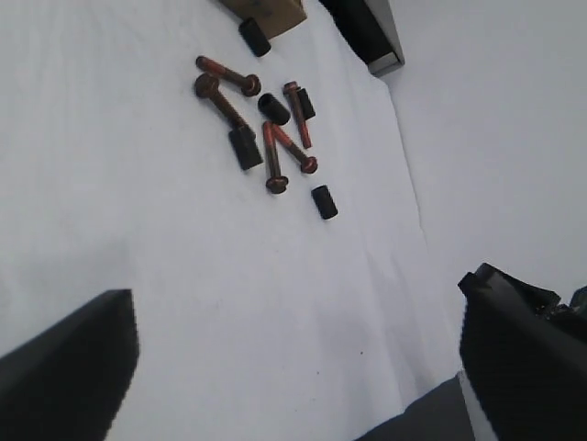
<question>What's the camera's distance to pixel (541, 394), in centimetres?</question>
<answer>About 8.6 cm from the camera.</answer>
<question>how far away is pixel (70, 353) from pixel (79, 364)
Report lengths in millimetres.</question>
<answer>Somewhere around 5 mm.</answer>
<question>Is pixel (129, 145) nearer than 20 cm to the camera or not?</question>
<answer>no</answer>
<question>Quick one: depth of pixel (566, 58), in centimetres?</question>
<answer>The camera is 80.0 cm from pixel (566, 58).</answer>
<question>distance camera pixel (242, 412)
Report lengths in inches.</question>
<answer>Estimated at 10.8 in.</answer>
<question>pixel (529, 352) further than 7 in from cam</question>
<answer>no</answer>
